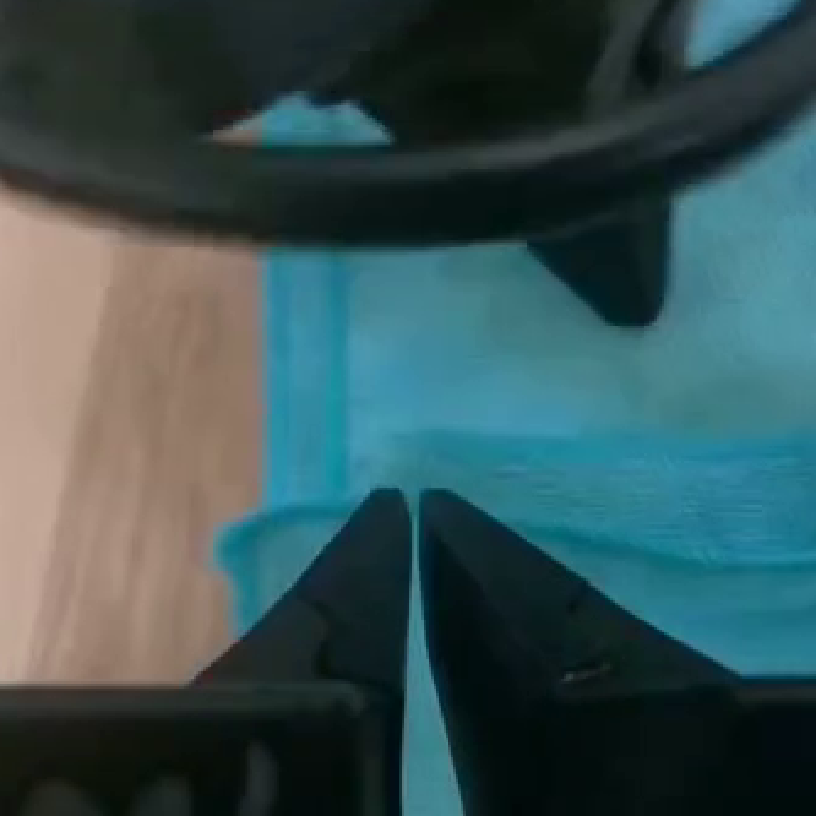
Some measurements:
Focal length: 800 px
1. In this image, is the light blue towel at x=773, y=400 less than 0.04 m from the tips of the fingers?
No
